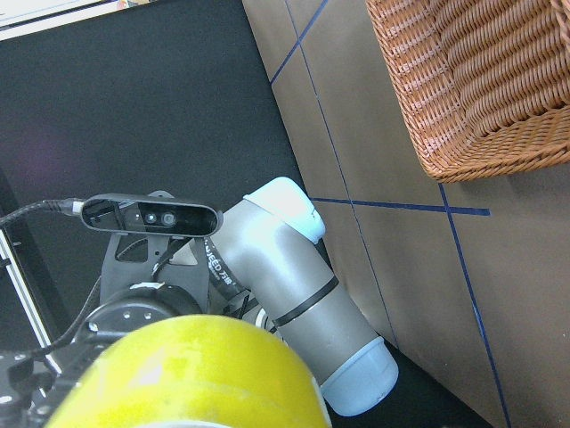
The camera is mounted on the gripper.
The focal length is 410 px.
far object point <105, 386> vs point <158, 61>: point <158, 61>
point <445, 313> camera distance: 0.75 meters
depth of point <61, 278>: 1.29 meters
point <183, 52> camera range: 1.32 meters
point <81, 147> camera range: 1.28 meters
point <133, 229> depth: 0.31 meters
